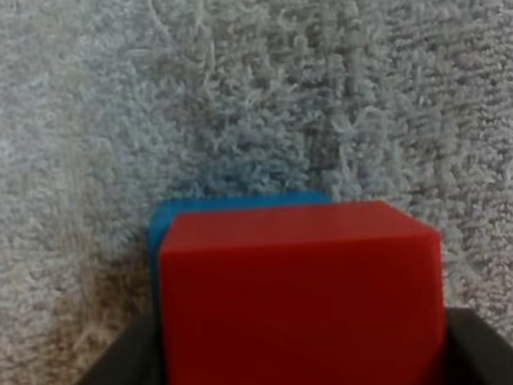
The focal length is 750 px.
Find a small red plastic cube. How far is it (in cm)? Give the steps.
Position in the image: (303, 312)
Edge pixels: (163, 327), (443, 316)
Size in the image = √((443 − 163)² + (327 − 316)²) = 280 px
Actual size ≈ 3.6 cm
Depth = focal length × actual size ÷ size in the image = 750 × 3.6 ÷ 280 = 9.6 cm
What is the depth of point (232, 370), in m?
0.096
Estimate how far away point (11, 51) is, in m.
0.161
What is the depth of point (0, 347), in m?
0.163
